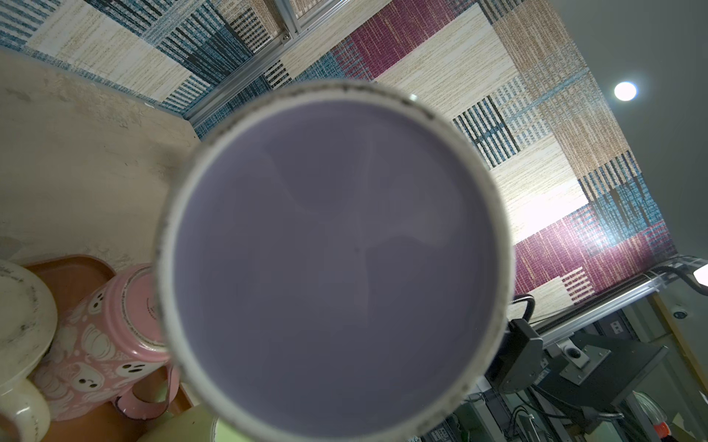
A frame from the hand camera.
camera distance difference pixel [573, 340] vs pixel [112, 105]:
24.6 cm
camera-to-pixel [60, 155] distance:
33.4 cm
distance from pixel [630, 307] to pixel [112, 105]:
130.0 cm
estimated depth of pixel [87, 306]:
19.8 cm
